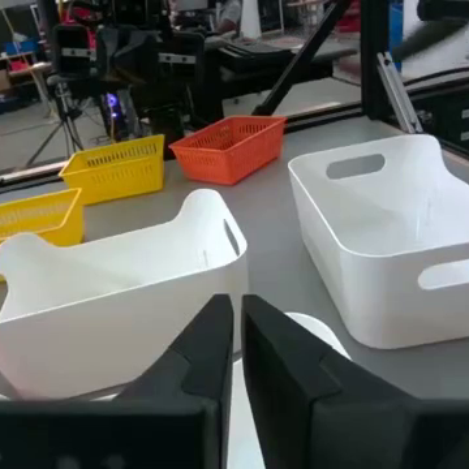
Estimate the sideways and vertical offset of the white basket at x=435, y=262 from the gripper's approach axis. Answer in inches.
Right: 5.3 in and down: 1.8 in

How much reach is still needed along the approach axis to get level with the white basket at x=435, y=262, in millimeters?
138 mm

